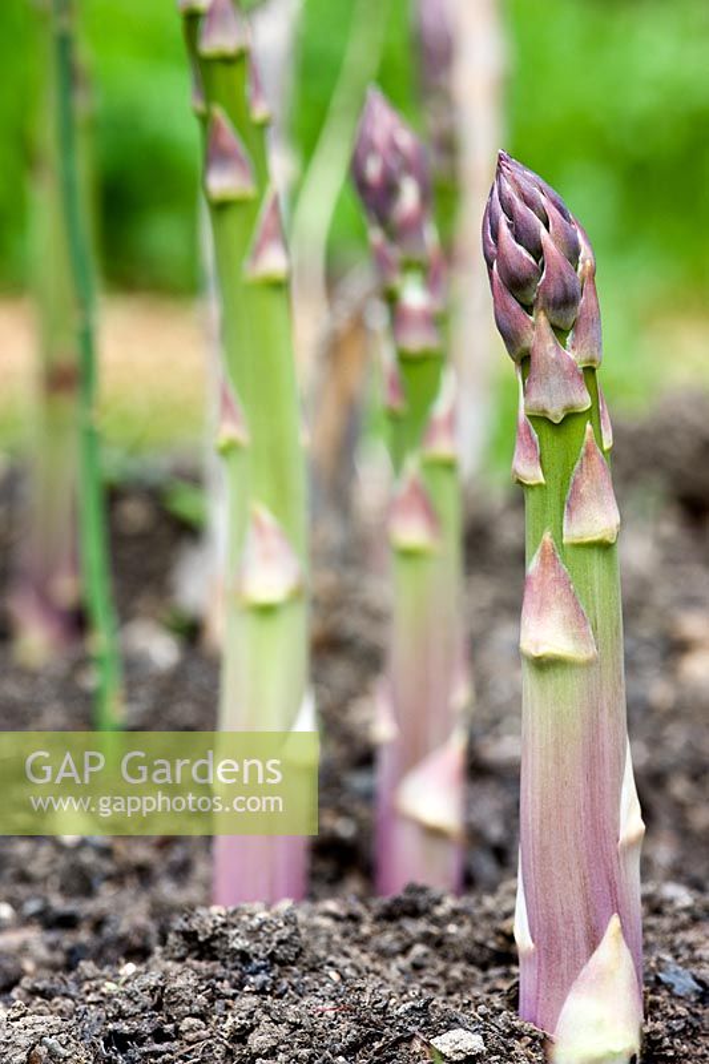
The surface at <410, 476> and the surface at <532, 369>: which of them is farther from the lens? surface at <410, 476>
Tell me how far into the scene the asparagus spear seen at <419, 523> sits, measured from the camera. Give it in metres. Just the number. 0.422
Work out how far the surface at <221, 119> is from the camera's viewpoint. Give it in metres. Just the number. 0.385
